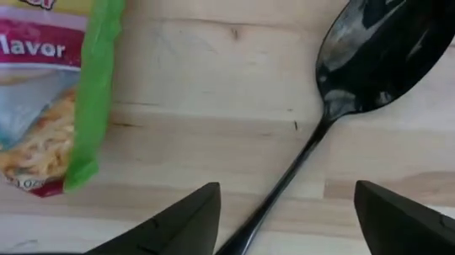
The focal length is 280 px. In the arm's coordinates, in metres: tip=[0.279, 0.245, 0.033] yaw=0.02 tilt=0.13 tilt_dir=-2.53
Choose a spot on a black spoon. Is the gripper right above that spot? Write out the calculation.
Black spoon: pixel (371, 59)
Where the gripper would land: (296, 153)
Error right in the picture ≈ 0.029 m
Error up in the picture ≈ 0.049 m
Picture right, in the arm's axes = (cos(yaw), sin(yaw)) = (cos(0.02), sin(0.02)) = (1.000, 0.020)
Picture up, in the arm's axes = (-sin(yaw), cos(yaw)) = (-0.020, 1.000)
Move = error right × picture right + error up × picture up = 0.029 × (1.000, 0.020) + 0.049 × (-0.020, 1.000) = (0.028, 0.050) m
New position = tip + move = (0.279, 0.245) + (0.028, 0.050) = (0.307, 0.295) m
Length of the move = √(0.028² + 0.050²) = 0.057 m
Lined up (within 0.02 m)? 0.057 ≥ 0.02, so no
